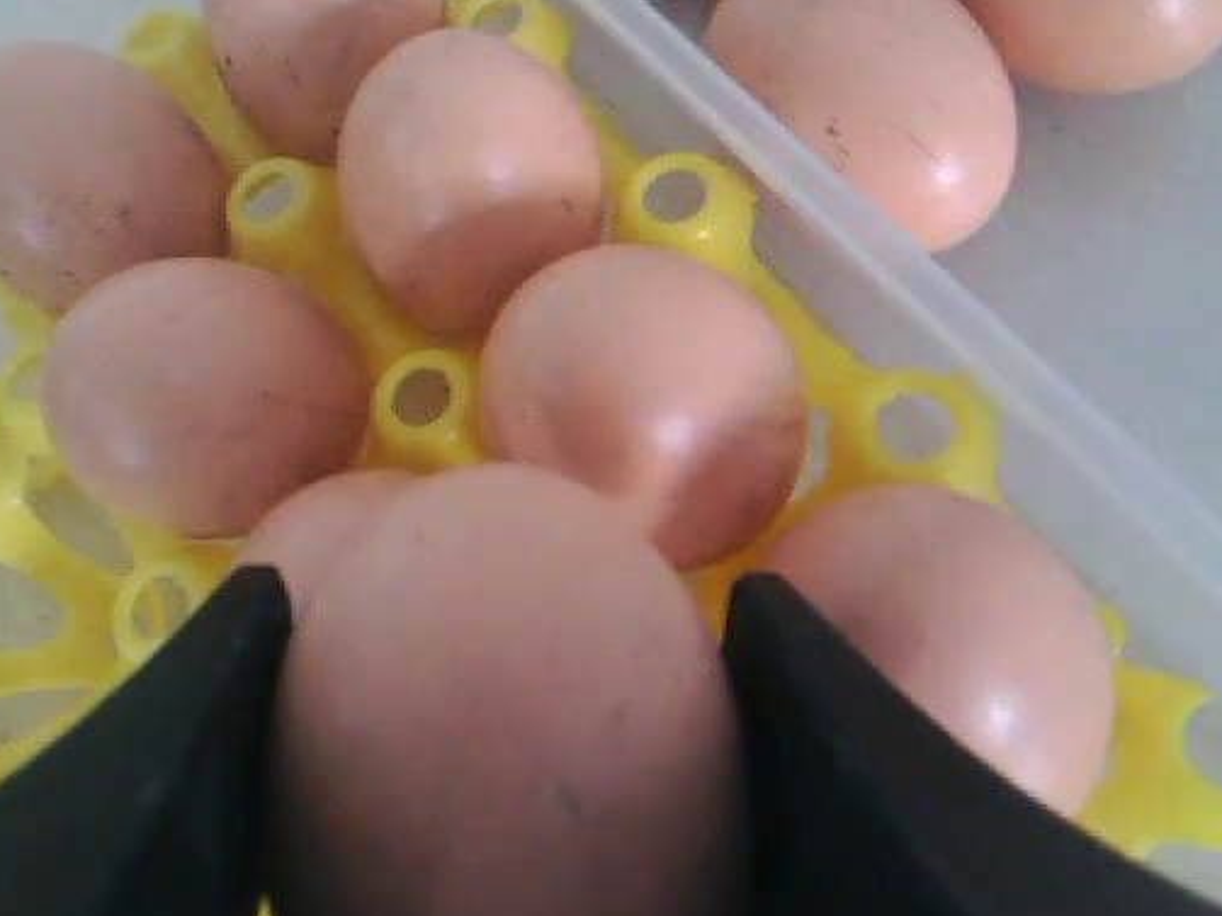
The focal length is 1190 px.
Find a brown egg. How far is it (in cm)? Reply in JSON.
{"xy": [508, 773], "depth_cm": 8.7}
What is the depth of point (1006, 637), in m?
0.130
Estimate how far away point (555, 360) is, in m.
0.152
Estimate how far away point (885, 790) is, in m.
0.080
